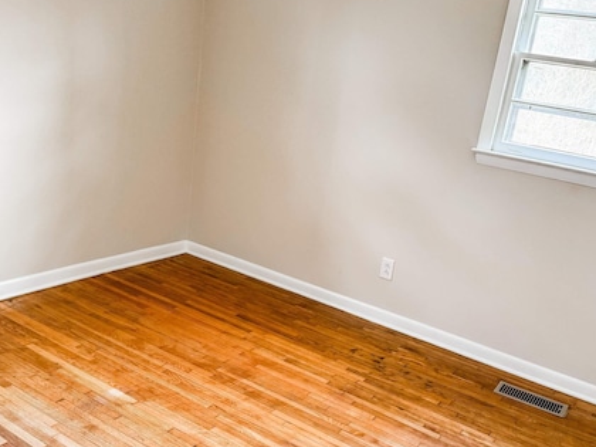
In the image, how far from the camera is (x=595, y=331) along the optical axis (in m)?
2.85

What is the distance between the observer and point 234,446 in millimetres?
2233

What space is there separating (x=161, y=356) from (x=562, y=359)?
189 cm

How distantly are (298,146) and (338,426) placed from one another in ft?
5.67

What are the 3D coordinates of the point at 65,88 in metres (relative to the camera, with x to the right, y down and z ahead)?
(-1.16, -0.67, 3.25)

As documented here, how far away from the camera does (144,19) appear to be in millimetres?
3510

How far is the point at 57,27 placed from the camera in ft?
10.2

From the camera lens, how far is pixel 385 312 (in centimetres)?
346

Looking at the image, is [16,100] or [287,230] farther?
[287,230]

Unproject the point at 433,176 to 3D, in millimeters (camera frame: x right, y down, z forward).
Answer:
(691, -237, 3188)

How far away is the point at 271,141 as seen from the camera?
3738 millimetres

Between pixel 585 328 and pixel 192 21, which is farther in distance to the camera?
pixel 192 21

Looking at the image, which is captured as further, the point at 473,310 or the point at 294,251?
the point at 294,251

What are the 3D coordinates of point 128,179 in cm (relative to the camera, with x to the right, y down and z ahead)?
(-98, -25, 372)

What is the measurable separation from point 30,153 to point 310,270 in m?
1.60

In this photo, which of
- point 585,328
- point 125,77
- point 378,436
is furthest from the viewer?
point 125,77

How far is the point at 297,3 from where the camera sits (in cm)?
351

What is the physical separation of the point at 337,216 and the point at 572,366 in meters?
1.45

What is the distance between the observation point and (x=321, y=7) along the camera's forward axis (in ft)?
11.2

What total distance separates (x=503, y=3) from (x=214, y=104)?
5.91ft

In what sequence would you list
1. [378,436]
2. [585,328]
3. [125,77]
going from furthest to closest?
[125,77] > [585,328] > [378,436]

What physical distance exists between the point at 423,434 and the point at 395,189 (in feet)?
4.40

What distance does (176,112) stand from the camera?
388cm
